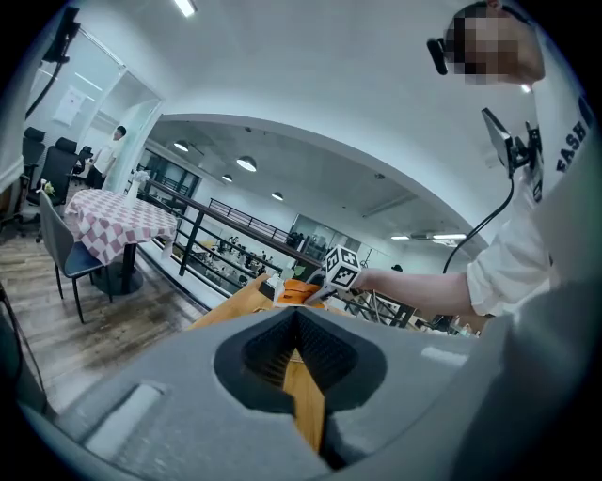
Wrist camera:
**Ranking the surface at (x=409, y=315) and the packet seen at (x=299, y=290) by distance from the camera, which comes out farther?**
surface at (x=409, y=315)

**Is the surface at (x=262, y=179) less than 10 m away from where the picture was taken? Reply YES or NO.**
YES

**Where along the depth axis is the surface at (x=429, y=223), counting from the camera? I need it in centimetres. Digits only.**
367.2

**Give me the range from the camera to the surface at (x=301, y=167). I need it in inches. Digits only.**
180.8

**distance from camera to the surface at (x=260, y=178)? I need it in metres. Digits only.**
6.219

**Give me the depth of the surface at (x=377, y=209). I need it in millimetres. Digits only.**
4826

